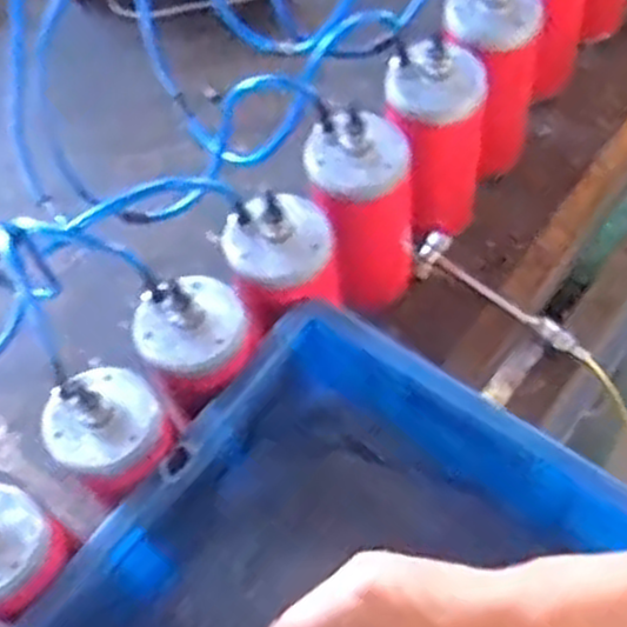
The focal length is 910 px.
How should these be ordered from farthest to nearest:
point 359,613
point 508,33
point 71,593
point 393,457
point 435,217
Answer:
point 435,217
point 508,33
point 393,457
point 71,593
point 359,613

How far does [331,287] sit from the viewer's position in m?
0.759

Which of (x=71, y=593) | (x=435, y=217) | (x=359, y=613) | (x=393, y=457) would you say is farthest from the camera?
(x=435, y=217)

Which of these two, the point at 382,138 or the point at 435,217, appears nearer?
the point at 382,138

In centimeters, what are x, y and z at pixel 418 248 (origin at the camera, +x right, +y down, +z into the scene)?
(9.4, -5.5, 81.9)

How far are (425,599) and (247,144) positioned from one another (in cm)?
57.6

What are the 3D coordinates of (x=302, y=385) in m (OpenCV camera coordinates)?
(-0.007, 0.052, 0.644)

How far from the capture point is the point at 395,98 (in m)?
0.703

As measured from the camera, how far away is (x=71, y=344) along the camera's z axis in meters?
0.812

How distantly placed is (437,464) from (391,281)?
19.3 centimetres

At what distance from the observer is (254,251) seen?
64.5cm

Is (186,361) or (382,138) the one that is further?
(382,138)

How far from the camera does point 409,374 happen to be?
0.616m

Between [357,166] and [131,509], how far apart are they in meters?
0.285

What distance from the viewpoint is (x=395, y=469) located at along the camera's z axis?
2.110 ft

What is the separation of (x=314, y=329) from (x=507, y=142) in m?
0.318

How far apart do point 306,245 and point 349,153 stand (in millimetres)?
77

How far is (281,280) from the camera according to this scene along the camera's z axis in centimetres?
64.2

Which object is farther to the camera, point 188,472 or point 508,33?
point 508,33

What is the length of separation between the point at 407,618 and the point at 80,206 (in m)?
0.464

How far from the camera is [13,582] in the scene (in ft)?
1.787

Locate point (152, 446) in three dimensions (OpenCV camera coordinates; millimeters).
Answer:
(-104, 87, 595)

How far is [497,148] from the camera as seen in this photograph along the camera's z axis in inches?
32.89
